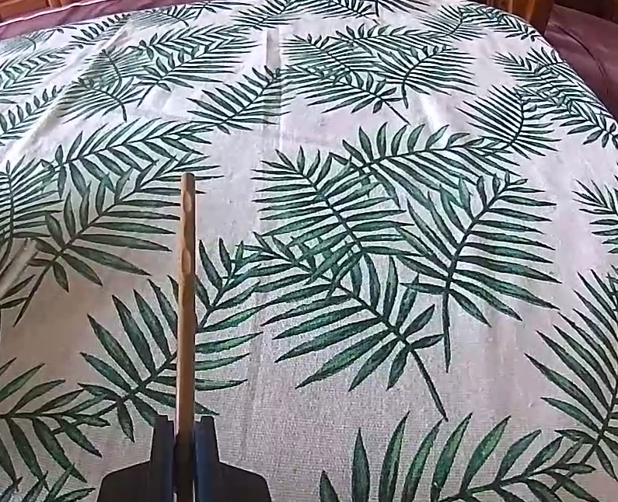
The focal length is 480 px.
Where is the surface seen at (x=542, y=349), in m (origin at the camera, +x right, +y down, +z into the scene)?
(0.110, 0.040, 0.201)

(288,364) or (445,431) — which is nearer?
(445,431)

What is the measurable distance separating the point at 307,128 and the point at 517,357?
0.197 meters

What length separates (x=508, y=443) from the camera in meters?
0.170

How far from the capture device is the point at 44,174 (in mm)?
292

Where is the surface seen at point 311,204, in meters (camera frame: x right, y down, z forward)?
(0.002, -0.025, 0.263)

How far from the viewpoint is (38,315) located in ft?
0.683

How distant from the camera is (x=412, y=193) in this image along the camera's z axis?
10.60 inches

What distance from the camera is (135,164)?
294mm

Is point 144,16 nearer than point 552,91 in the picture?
No

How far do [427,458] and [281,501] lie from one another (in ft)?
0.188

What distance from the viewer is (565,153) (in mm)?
311

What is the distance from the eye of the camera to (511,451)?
168mm

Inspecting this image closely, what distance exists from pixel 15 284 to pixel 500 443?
249 mm

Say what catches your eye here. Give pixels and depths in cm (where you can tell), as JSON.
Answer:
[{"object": "single brown wooden chopstick", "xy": [184, 350], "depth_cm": 13.6}, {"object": "thin brown wooden chopstick", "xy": [186, 288]}]

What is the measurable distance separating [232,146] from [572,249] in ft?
0.712

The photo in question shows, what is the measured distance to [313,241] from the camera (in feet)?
0.798

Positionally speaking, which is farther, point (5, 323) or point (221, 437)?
point (5, 323)
